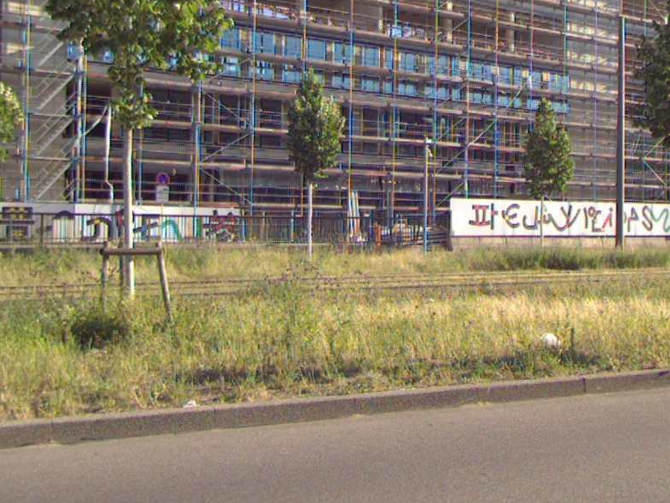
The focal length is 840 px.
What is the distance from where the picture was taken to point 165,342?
28.3 feet

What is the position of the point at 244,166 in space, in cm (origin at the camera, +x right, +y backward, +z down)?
(-505, -4827, -465)

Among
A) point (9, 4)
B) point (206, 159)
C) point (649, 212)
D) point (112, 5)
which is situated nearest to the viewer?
point (112, 5)

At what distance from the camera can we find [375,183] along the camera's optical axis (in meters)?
50.9

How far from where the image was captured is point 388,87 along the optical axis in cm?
5297

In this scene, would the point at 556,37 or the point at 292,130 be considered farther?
the point at 556,37

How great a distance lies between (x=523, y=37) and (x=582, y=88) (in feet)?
24.3

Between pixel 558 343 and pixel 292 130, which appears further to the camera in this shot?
pixel 292 130

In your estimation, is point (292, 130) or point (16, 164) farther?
point (16, 164)

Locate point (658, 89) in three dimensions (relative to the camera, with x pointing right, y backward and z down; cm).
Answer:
(564, -1426, -271)

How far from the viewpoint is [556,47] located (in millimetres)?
60102

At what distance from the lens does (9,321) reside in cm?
888

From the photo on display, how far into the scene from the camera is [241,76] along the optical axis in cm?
4799

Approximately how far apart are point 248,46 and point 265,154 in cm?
614

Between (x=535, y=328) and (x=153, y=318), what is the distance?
160 inches

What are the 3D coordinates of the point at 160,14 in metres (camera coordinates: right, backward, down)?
(-1.86, -9.11, -2.46)

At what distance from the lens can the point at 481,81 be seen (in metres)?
55.6

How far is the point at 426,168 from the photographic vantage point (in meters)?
52.5

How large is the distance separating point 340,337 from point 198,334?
1.63 m

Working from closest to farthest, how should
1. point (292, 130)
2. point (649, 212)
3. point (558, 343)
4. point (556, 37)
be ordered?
point (558, 343) < point (292, 130) < point (649, 212) < point (556, 37)

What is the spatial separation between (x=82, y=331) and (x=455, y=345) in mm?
3929

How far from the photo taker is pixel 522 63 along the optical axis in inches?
2284

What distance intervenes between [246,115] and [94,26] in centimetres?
3879
